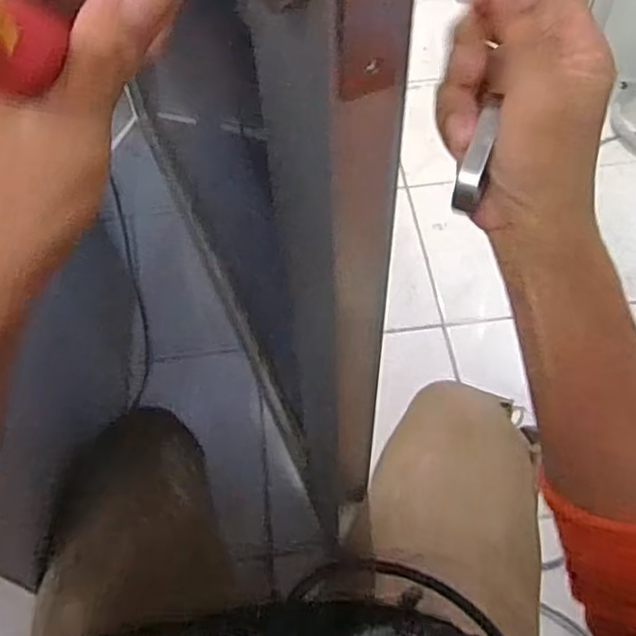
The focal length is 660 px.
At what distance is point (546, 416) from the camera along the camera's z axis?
0.351 m

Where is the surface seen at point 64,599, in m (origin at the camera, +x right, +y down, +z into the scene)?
(-0.213, 0.228, 0.611)

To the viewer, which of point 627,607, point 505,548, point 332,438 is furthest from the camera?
point 332,438

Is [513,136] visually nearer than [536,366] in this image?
Yes

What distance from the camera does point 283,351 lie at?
1008 mm

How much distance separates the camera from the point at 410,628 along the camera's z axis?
0.359 metres

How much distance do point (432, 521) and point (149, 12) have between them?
20.06 inches

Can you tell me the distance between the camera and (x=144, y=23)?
191mm

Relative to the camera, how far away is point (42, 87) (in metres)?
0.190

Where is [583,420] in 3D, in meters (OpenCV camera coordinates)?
(0.131, 0.046, 0.336)

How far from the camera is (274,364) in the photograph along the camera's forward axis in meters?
1.003

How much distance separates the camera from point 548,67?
0.261 meters

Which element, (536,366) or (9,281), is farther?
(536,366)

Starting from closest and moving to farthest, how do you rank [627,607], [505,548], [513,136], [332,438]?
[513,136] < [627,607] < [505,548] < [332,438]

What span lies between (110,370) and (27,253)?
787 millimetres

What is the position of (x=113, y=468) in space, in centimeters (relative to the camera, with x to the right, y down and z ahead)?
(-20.5, 14.3, 70.3)

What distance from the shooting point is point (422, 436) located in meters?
0.680

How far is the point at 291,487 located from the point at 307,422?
0.290 ft

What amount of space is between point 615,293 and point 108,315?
2.551 ft

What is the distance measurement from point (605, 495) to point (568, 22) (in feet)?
0.744

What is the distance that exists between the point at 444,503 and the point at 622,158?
916 mm

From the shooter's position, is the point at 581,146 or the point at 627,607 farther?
the point at 627,607

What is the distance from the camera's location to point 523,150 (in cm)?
27.9
